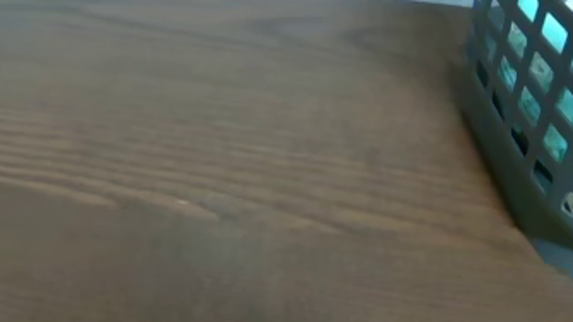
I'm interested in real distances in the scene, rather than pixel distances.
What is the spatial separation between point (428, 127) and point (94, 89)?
0.253 m

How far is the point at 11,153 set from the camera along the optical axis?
34.7 cm

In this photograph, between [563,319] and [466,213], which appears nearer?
[563,319]

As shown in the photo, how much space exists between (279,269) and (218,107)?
154 mm

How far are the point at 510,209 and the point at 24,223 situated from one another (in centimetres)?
29.4

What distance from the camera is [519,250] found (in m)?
0.336

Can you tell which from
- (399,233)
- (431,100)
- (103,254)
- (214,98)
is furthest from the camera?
(431,100)

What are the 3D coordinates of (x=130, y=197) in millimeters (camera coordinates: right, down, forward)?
(-94, 22, 331)

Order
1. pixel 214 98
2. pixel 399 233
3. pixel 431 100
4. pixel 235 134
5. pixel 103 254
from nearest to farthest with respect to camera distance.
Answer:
pixel 103 254 → pixel 399 233 → pixel 235 134 → pixel 214 98 → pixel 431 100

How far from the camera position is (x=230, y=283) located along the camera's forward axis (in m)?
0.293

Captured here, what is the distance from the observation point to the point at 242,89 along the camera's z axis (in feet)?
1.425

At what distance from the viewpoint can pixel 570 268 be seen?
0.325 m

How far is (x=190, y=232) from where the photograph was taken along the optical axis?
31.6 cm

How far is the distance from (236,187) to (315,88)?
13.6 cm

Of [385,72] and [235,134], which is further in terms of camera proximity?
[385,72]

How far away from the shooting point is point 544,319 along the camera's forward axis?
0.302 m

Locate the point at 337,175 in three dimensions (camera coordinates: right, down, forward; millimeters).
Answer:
(33, 9, 369)

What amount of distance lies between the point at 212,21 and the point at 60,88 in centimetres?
16.7

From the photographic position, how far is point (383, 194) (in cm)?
36.0

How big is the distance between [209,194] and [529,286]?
7.40 inches

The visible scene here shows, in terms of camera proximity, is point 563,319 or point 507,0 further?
point 507,0

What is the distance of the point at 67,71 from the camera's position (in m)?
0.426

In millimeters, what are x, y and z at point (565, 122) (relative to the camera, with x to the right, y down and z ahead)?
(138, -20, 286)
